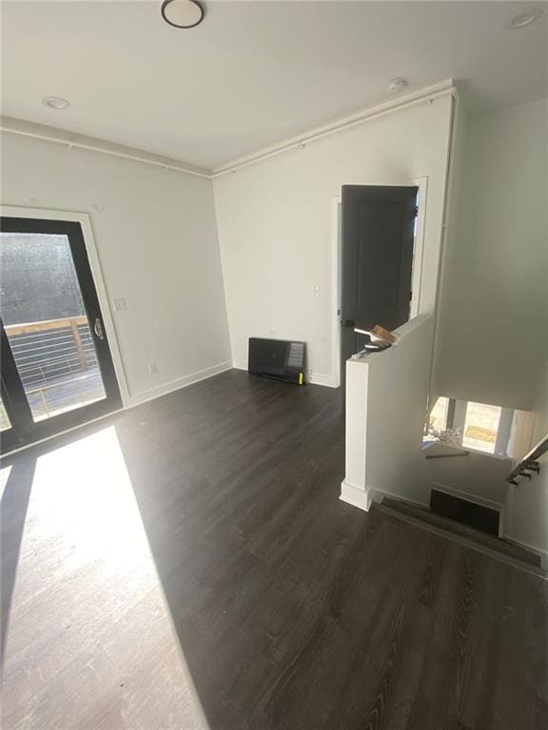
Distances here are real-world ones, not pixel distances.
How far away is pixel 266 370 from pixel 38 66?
10.8 ft

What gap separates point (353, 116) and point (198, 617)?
12.5 feet

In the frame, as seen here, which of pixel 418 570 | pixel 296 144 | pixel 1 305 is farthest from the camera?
pixel 296 144

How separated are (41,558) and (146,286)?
2.69 metres

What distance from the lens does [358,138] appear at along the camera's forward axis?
279cm

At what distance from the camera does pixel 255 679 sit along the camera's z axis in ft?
3.62

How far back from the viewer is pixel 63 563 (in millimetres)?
1641

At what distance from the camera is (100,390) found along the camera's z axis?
3283mm

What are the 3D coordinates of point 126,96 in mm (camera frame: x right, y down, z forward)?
(-1081, -1964, 2148)

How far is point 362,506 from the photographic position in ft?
6.01

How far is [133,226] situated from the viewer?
3.24 m

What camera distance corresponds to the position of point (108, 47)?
166 centimetres

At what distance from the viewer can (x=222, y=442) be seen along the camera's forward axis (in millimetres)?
2684

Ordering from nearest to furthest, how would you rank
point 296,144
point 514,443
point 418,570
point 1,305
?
point 418,570, point 1,305, point 296,144, point 514,443

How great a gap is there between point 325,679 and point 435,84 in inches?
144

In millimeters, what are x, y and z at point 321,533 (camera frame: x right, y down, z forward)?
(270, 969, 1687)

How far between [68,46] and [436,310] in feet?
10.5

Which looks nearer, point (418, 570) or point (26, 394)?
point (418, 570)

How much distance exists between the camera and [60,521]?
1.92 m

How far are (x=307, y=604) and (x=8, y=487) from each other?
242cm

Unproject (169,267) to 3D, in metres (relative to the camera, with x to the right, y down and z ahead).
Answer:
(-1.29, -1.21, 3.64)

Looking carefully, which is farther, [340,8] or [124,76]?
[124,76]
